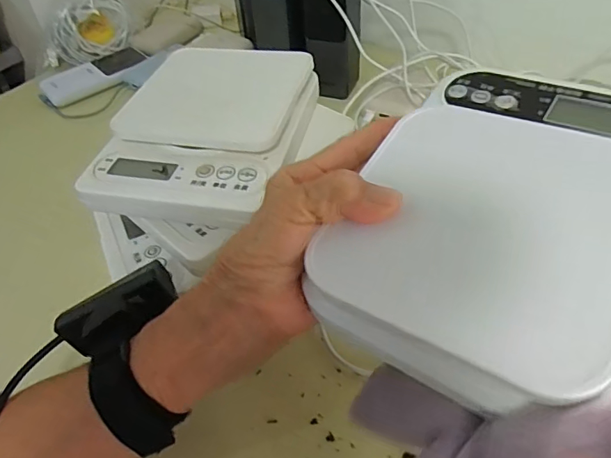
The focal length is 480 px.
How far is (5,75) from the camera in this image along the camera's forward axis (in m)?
0.798

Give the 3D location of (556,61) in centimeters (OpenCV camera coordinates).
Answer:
(29.9, -20.0, 57.7)

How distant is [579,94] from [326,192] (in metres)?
0.162

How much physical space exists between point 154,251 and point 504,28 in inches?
19.54

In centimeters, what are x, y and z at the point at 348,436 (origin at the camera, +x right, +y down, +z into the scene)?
(2.7, 13.3, 31.5)

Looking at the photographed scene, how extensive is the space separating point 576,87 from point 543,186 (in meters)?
0.084

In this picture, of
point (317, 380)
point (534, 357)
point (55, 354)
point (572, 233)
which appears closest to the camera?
point (534, 357)

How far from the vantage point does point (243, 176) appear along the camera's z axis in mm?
312

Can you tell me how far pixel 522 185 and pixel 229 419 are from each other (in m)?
0.231

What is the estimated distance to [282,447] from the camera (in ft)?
1.029

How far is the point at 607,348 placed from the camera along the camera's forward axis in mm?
179

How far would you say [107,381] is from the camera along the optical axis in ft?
0.859

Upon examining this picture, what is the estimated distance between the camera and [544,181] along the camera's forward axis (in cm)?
23.6

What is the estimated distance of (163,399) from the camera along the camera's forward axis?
26.2 cm

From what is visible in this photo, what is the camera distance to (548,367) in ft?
0.610

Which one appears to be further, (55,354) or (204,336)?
(55,354)

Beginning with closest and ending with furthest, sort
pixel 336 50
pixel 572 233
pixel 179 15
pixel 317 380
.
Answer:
1. pixel 572 233
2. pixel 317 380
3. pixel 336 50
4. pixel 179 15

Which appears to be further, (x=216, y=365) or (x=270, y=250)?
(x=216, y=365)

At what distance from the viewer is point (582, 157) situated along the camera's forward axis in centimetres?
23.8

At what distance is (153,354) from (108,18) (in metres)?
0.609

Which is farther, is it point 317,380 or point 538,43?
point 538,43

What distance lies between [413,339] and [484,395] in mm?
35

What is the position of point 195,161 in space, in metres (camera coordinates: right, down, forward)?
(-0.075, -0.046, 0.326)
